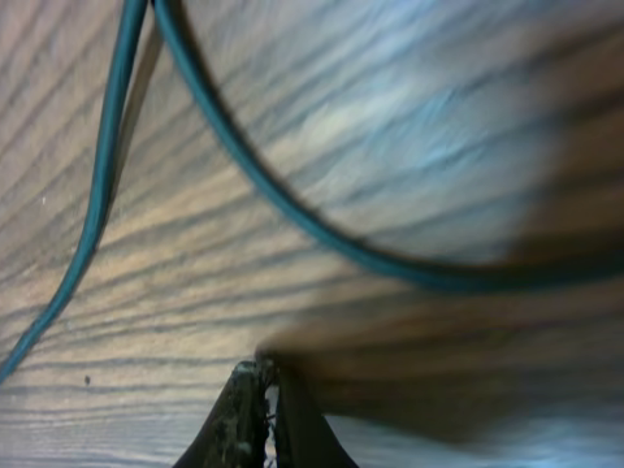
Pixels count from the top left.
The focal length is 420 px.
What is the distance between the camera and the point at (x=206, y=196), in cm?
9.0
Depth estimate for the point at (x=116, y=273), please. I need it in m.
0.111
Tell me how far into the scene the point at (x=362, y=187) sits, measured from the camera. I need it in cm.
7.5
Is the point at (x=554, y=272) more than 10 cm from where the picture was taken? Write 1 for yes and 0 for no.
0
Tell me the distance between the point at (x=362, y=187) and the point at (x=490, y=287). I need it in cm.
2.7
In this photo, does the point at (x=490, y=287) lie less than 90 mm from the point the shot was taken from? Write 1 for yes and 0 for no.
1
